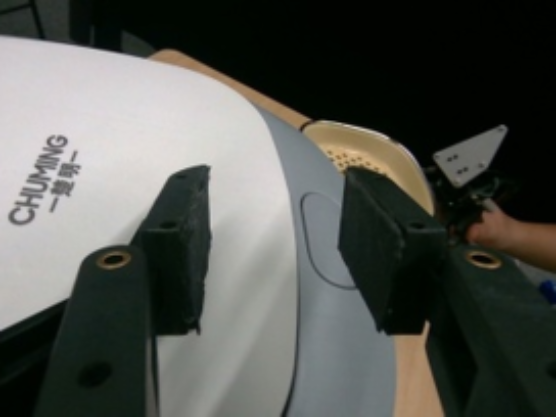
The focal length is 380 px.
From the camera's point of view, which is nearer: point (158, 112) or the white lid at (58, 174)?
The white lid at (58, 174) is the nearer one.
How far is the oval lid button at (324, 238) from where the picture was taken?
Depth: 13.6 centimeters.
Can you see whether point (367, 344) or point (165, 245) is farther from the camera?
Point (367, 344) is deeper.
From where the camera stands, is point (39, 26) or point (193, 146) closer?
Point (193, 146), it seems.
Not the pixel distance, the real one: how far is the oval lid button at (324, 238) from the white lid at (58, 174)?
I get 9.3 centimeters.
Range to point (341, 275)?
Its depth is about 12.9 centimeters.
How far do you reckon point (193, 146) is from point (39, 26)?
Close to 195.4 centimeters.
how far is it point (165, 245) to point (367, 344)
About 7.4 centimeters.
